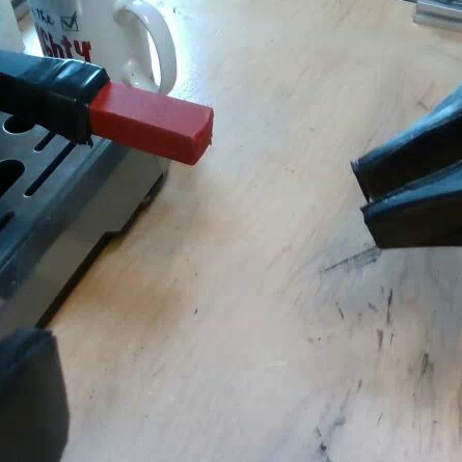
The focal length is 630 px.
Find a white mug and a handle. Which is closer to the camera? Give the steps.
White mug: at (88, 16), depth ≈ 43.5 cm
Handle: at (5, 78), depth ≈ 25.1 cm
Depths: 25.1 < 43.5
Closer to the camera: handle
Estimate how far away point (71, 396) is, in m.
0.333
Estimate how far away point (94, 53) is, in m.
0.459
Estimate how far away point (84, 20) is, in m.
0.437
